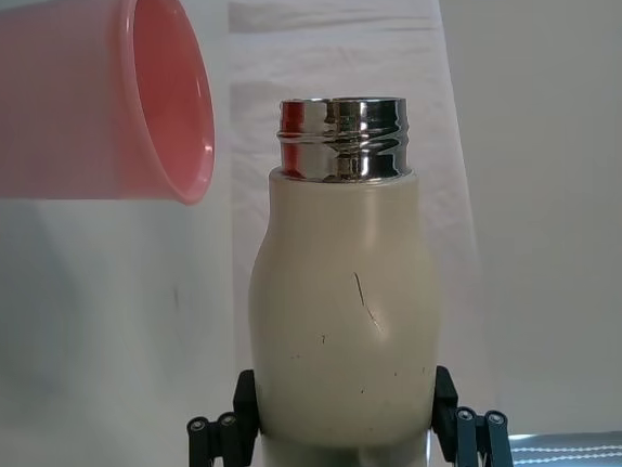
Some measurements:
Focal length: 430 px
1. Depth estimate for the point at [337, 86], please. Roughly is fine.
Approximately 61 centimetres.
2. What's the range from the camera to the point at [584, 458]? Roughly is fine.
Approximately 66 centimetres.
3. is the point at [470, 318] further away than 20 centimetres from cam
Yep.
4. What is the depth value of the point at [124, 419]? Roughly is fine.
Approximately 24 centimetres.
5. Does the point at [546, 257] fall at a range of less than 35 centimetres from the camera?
Nope.
